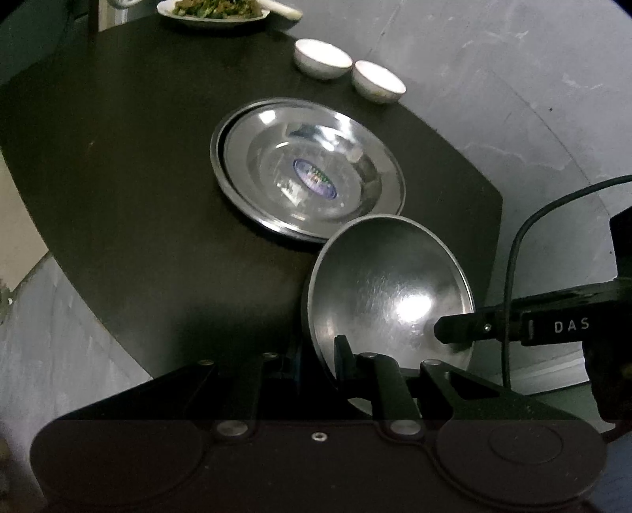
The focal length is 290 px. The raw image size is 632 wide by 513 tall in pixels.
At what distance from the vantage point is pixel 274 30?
1.314 ft

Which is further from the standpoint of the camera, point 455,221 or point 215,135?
point 455,221

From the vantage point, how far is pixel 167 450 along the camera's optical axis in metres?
0.045

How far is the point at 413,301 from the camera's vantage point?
208 millimetres

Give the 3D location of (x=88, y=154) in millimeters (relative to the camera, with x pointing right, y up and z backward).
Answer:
(-210, 105, -190)

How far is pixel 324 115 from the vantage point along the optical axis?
265mm

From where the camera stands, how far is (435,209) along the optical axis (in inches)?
12.53

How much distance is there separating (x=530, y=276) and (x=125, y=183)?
0.637 meters

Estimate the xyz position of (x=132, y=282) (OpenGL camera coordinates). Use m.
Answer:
(-0.128, -0.008, -0.172)

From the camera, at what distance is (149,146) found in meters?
0.217

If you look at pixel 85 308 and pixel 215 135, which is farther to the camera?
pixel 215 135

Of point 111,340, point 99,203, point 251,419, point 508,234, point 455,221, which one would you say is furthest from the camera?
point 508,234

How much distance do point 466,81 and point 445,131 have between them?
9.6cm

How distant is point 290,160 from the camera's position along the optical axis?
0.830ft

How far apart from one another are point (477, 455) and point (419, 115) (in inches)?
19.06

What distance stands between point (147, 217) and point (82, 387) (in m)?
0.850

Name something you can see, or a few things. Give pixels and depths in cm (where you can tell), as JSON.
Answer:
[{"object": "dark table", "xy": [118, 177], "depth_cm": 19.5}, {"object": "black cable", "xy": [510, 268]}, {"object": "steel bowl", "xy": [389, 292], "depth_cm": 20.4}]

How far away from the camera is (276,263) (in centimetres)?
21.9
